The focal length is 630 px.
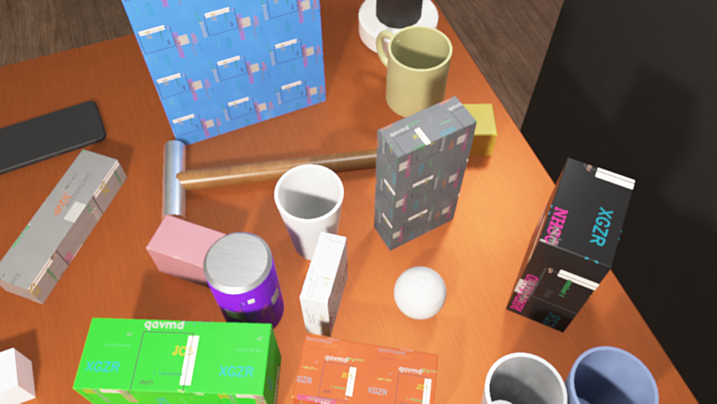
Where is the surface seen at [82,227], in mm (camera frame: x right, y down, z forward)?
(-323, 29, 739)

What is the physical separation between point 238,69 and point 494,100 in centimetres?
35.0

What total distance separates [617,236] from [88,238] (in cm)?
58.6

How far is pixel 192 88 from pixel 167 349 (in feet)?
1.055

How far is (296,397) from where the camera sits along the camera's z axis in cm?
58.2

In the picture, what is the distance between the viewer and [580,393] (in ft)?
2.106

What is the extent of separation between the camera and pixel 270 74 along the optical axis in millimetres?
788

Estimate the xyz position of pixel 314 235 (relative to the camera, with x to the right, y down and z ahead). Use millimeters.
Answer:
(-47, 35, 676)

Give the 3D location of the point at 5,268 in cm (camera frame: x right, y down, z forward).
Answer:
(-38.5, 7.3, 68.9)

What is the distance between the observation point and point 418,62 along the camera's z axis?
2.866 ft

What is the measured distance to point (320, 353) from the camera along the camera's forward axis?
23.77 inches

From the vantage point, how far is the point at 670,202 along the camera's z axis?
3.715 feet

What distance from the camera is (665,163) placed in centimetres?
111.6

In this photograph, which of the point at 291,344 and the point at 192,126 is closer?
the point at 291,344

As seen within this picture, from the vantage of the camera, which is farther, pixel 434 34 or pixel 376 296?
pixel 434 34

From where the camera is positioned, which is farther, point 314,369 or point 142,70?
point 142,70

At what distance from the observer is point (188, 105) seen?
77.5cm

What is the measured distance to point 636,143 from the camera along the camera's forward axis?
1175 mm

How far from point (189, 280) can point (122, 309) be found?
0.078 metres

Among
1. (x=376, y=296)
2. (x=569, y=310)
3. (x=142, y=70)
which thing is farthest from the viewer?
(x=142, y=70)

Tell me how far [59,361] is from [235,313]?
8.28 inches

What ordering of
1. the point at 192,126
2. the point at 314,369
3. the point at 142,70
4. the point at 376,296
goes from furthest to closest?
the point at 142,70 > the point at 192,126 > the point at 376,296 > the point at 314,369

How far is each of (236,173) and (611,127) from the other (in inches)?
31.28
